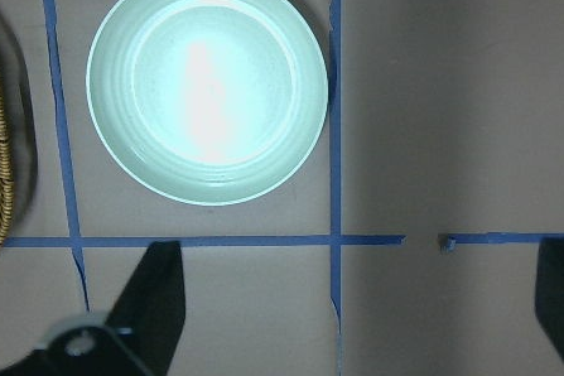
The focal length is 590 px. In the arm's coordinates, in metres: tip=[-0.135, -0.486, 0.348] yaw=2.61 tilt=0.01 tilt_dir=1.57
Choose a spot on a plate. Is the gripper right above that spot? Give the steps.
Plate: pixel (207, 86)
Going straight down, the gripper lands at: (338, 72)
Error right in the image ≈ -0.110 m
Error up in the image ≈ -0.010 m
Image right, in the arm's axes = (cos(yaw), sin(yaw)) = (cos(2.61), sin(2.61)) = (-0.862, 0.507)
Image up, in the arm's axes = (-sin(yaw), cos(yaw)) = (-0.507, -0.862)
Move = error right × image right + error up × image up = -0.110 × (-0.862, 0.507) + (-0.010) × (-0.507, -0.862) = (0.100, -0.047) m
Target = tip + move = (-0.135, -0.486) + (0.100, -0.047) = (-0.035, -0.533) m
Length of the move = √(0.100² + (-0.047)²) = 0.110 m
Lined up (within 0.02 m)? 0.110 ≥ 0.02, so no
